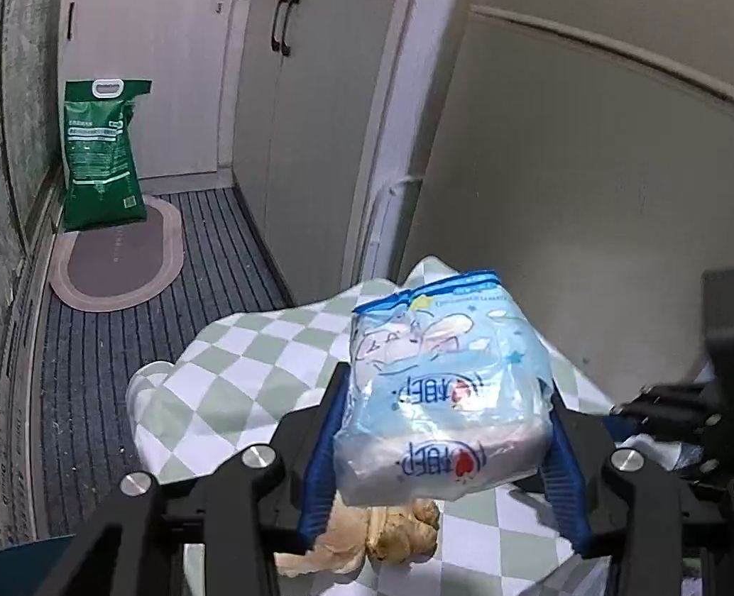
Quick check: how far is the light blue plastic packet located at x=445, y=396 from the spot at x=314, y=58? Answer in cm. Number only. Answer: 71.5
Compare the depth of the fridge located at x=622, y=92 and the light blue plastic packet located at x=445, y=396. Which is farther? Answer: fridge
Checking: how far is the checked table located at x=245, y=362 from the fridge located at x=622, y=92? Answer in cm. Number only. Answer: 34.9
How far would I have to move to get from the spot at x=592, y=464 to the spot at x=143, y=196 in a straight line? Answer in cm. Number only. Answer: 145.6
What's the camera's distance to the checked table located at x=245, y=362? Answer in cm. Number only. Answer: 27.1
